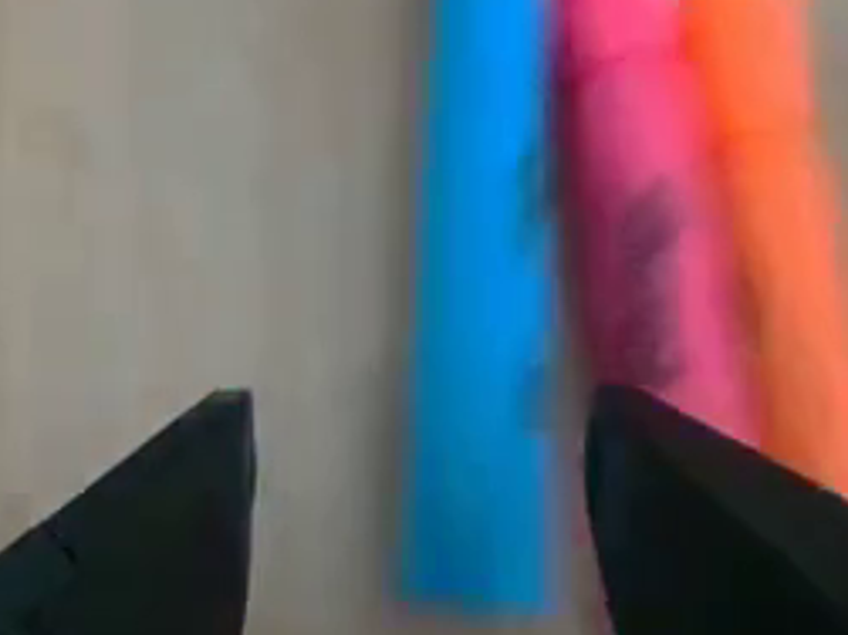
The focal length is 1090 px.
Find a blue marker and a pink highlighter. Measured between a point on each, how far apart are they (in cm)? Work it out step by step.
Blue marker: at (484, 298), depth ≈ 13.1 cm
Pink highlighter: at (643, 204), depth ≈ 13.9 cm
Difference in the image plane ≈ 2.5 cm
Depth difference = 13.9 − 13.1 = 0.8 cm
Straight-line distance = √(difference in the image plane² + depth difference²) = √(2.5² + 0.8²) = 2.6 cm
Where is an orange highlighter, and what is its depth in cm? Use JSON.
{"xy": [748, 1], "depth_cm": 15.3}
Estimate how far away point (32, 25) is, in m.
0.151
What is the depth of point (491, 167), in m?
0.137
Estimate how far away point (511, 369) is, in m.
0.128
